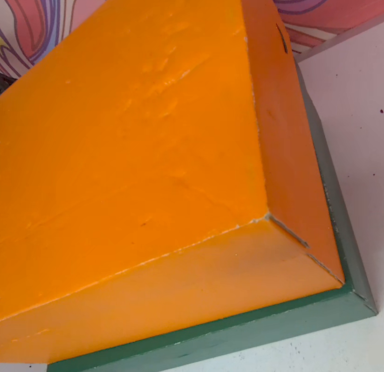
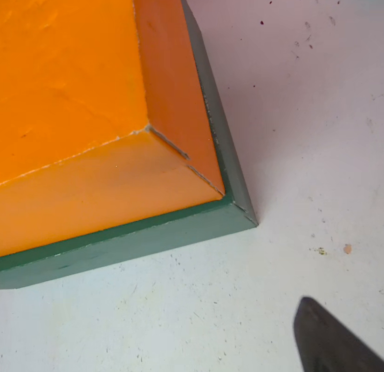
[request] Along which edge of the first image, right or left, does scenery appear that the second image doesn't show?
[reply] left
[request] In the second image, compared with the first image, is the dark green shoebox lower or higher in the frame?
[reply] higher
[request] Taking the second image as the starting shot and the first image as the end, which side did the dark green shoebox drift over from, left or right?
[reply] left
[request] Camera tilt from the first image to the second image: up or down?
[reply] down
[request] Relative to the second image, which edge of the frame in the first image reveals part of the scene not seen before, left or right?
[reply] left
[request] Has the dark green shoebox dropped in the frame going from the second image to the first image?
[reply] yes
